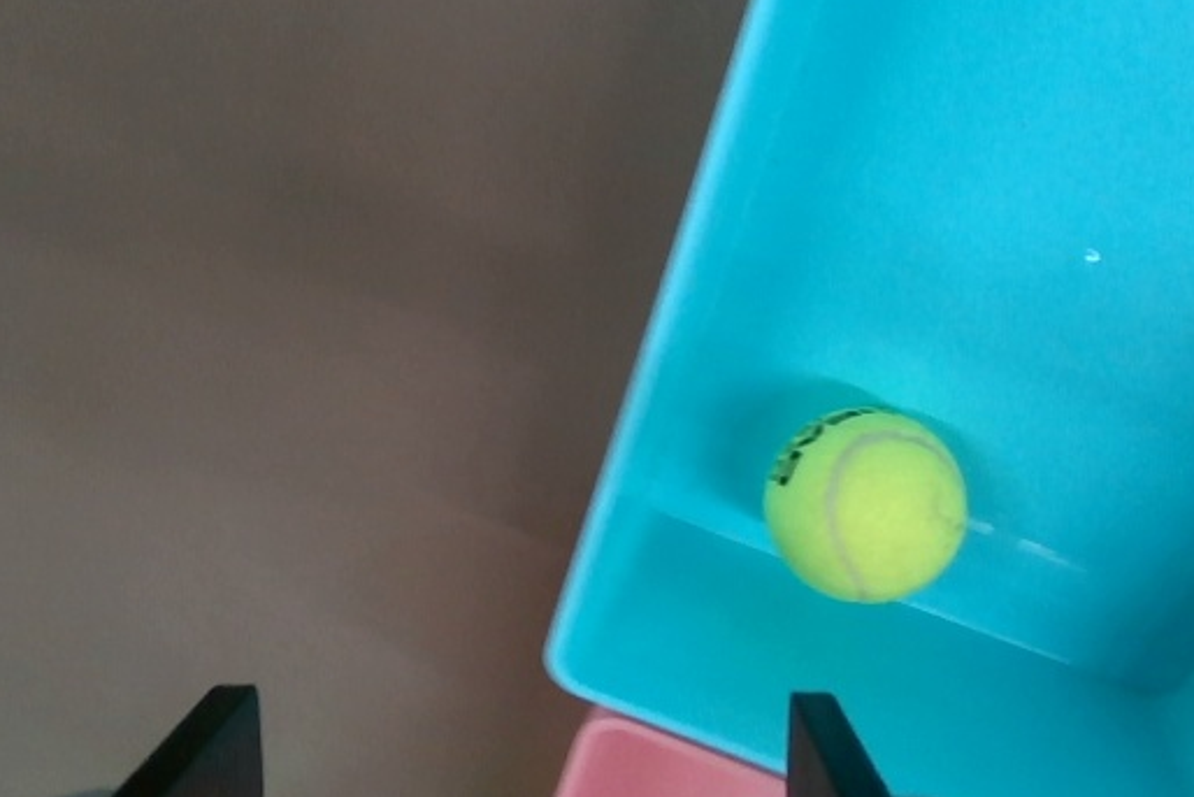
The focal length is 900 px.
The tennis ball is roughly 6.0 cm across.
The range from the camera to the blue bin is 27.6 cm.
